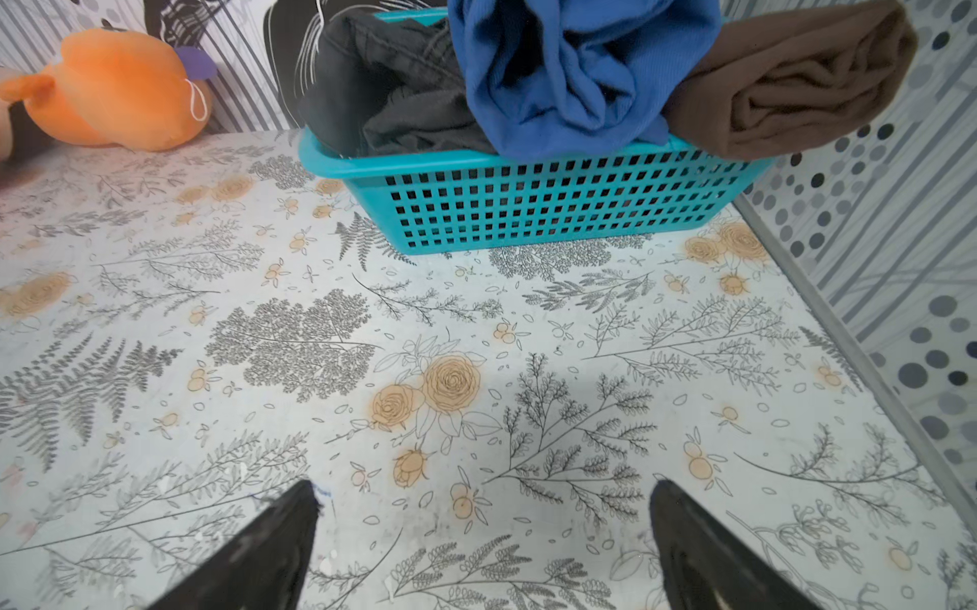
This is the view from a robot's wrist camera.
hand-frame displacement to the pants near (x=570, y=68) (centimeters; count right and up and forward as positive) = [4, 11, 13]
